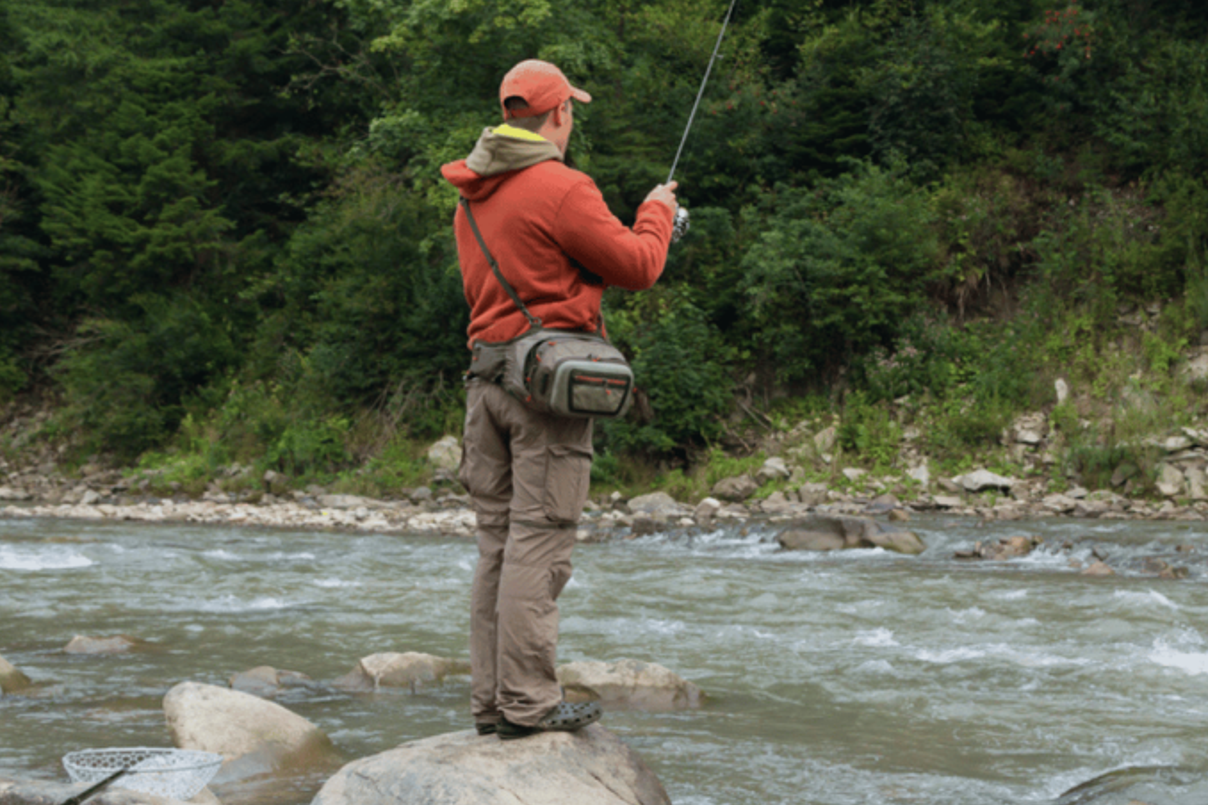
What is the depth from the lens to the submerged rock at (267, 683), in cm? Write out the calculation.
Edges: (234, 673), (308, 688)
True size parallel to the image plane ≈ 34.9 cm
Size in the image = √((308 - 234)² + (688 - 673)²) = 76 px
Focal length ≈ 1240 px
Distance = focal length × true size / size in the image = 1240 × 34.9 / 76 = 569.4 cm
